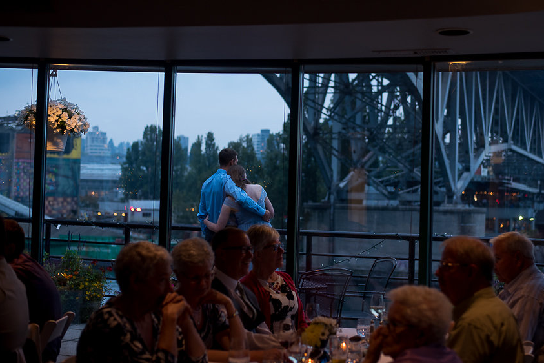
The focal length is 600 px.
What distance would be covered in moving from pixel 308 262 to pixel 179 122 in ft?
6.28

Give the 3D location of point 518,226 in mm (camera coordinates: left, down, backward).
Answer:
(-2240, 410, -5480)

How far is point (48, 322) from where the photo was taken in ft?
10.7

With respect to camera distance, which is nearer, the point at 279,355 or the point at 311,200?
the point at 279,355

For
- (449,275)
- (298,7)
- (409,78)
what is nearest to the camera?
(449,275)

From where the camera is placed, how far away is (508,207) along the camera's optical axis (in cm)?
548

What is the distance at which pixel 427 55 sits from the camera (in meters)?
5.33

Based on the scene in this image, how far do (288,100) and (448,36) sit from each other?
177cm

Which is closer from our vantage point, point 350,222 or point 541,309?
point 541,309

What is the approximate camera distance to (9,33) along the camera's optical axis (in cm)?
496

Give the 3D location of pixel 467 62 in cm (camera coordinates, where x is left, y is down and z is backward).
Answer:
(-178, -109, -548)

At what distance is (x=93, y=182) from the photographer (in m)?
6.29

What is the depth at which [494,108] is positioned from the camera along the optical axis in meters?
5.53

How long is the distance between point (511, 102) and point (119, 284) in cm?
426

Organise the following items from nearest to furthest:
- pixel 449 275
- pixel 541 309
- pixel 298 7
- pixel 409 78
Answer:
pixel 449 275 < pixel 541 309 < pixel 298 7 < pixel 409 78

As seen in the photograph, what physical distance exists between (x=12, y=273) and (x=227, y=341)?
1.13 meters

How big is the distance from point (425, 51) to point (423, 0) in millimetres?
1138

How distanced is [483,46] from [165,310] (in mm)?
3684

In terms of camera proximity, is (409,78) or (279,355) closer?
(279,355)

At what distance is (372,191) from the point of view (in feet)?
19.0

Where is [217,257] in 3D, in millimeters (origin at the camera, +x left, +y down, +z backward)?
(294, 412, -3268)

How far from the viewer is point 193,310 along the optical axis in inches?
112

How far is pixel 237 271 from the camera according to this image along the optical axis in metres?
3.24
